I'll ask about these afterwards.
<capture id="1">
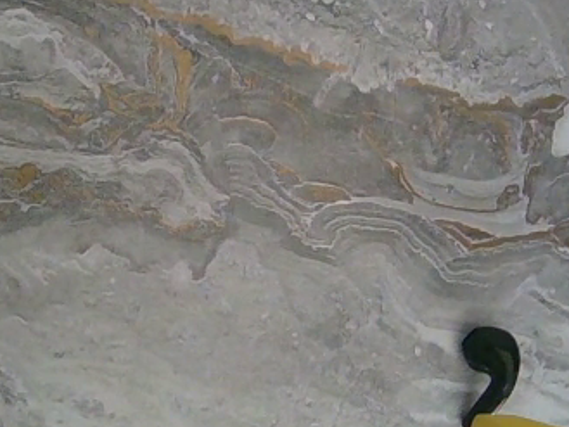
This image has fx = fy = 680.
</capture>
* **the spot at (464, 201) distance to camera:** 0.22 m
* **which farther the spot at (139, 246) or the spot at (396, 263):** the spot at (396, 263)
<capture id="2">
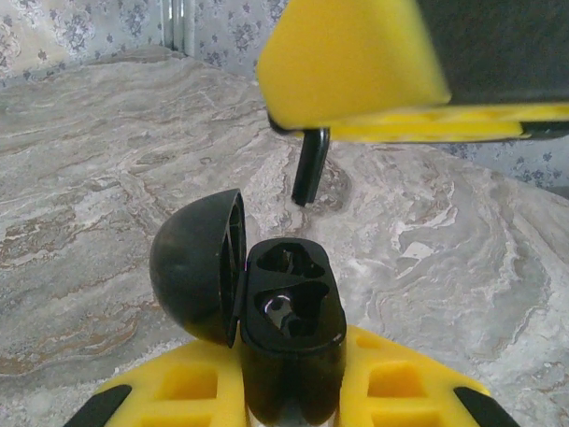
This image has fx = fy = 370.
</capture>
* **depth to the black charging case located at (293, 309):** 0.08 m
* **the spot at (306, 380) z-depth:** 0.06 m
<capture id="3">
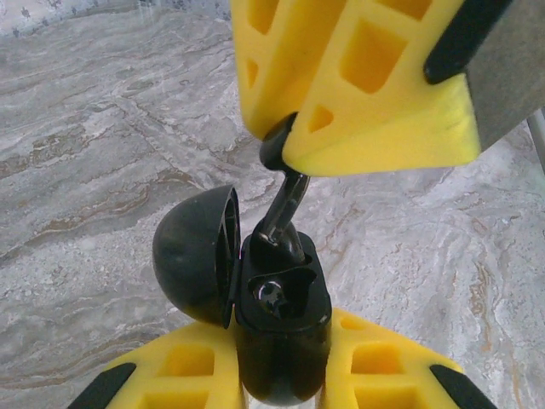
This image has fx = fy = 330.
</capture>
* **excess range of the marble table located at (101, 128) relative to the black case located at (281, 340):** 0.28 m
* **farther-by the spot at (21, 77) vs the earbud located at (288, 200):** 0.32 m
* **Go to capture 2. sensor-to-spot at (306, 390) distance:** 0.07 m
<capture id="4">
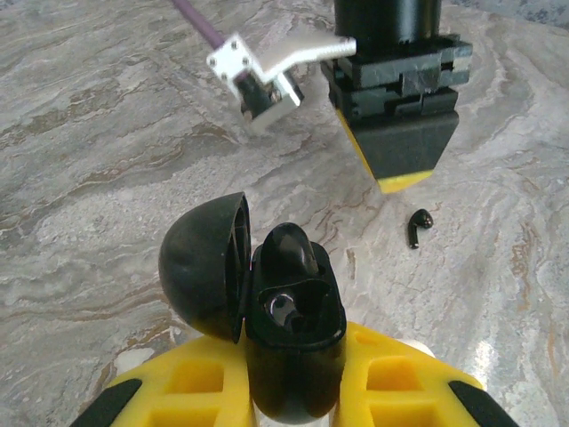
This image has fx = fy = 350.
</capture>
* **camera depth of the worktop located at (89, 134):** 0.31 m
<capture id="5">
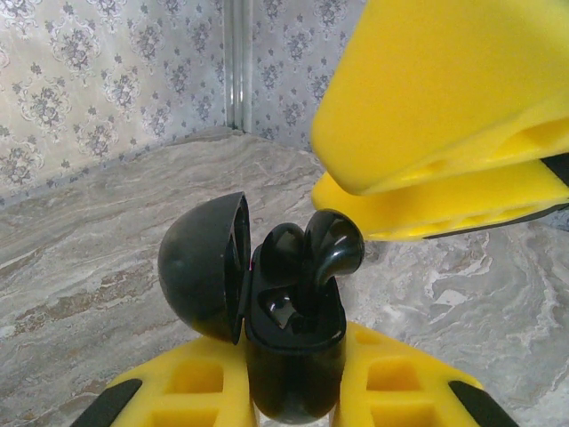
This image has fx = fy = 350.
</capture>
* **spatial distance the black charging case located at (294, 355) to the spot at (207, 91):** 0.71 m
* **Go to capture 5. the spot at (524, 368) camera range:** 0.29 m
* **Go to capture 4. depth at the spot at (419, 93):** 0.18 m
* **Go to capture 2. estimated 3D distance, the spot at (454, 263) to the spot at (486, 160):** 0.30 m
